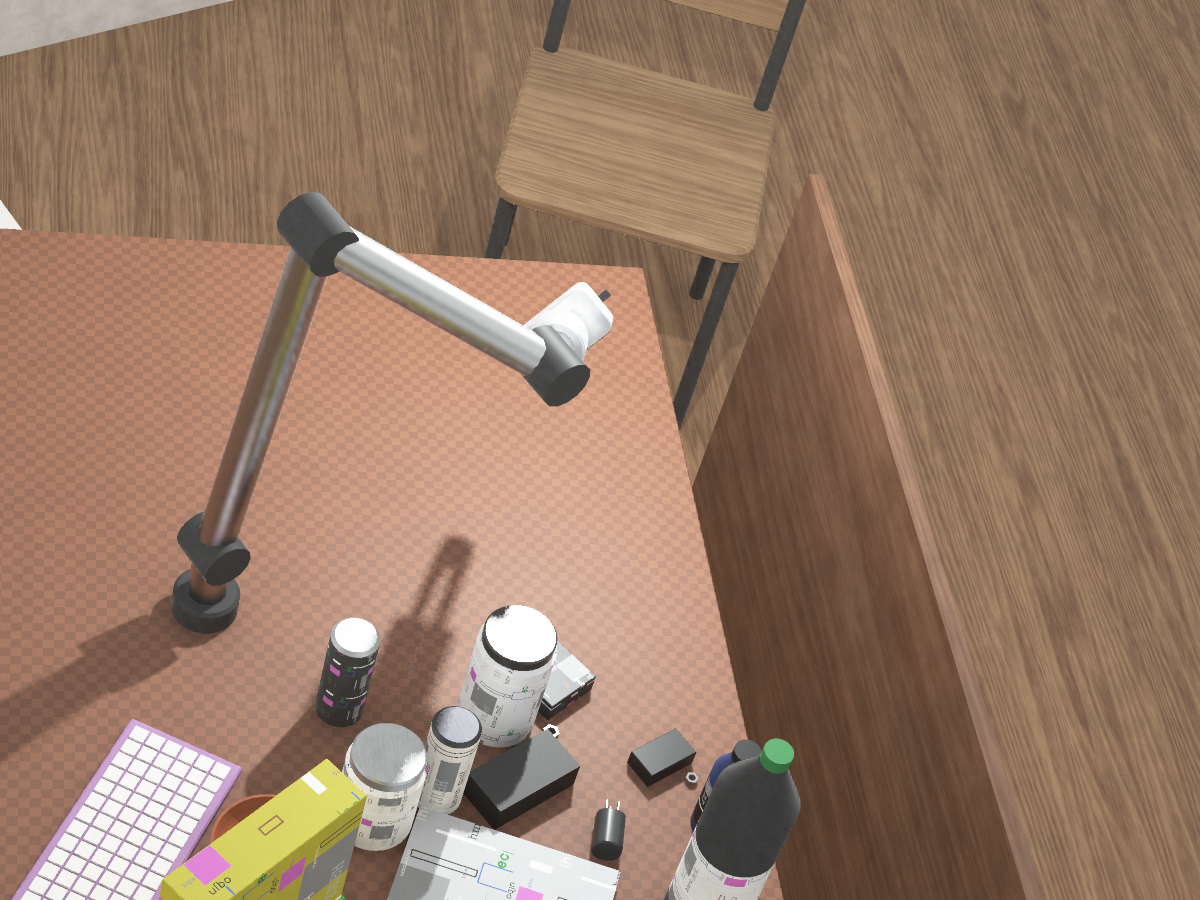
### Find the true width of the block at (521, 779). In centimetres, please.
7

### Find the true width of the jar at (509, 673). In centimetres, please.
8

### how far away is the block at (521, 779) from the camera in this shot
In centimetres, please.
254

